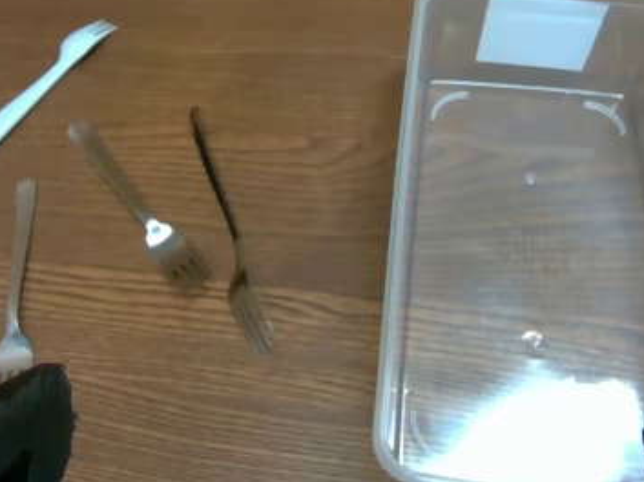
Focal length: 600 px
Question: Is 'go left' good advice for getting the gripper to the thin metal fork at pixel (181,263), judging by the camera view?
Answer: yes

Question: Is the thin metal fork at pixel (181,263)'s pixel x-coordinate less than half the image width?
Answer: yes

